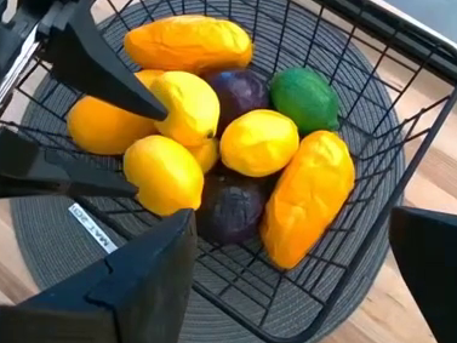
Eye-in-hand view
Input: Moving rightward in the image from the lemon at (x=164, y=173), is the gripper heading toward or away from the lime at (x=304, y=97)? Format: JSON
Output: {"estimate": "toward"}
Input: From the camera's angle, does the lime at (x=304, y=97) head right if it's pushed at the lemon at (x=164, y=173)? Format: JSON
Output: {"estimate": "no"}
